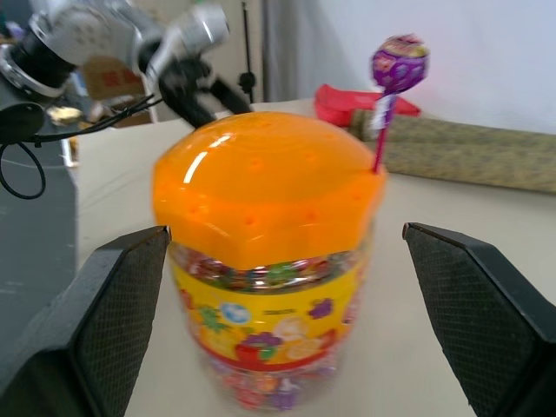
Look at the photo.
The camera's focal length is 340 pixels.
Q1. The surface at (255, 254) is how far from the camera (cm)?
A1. 15.9 cm

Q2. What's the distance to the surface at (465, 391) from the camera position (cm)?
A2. 7.2 cm

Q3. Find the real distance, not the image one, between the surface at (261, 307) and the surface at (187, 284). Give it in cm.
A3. 4.7 cm

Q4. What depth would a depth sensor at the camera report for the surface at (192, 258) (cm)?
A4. 18.5 cm

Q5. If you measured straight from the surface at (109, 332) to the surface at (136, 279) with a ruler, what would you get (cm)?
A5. 1.5 cm

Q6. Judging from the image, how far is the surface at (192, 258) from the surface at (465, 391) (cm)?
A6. 14.2 cm

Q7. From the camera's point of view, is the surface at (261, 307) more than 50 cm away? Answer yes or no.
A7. no

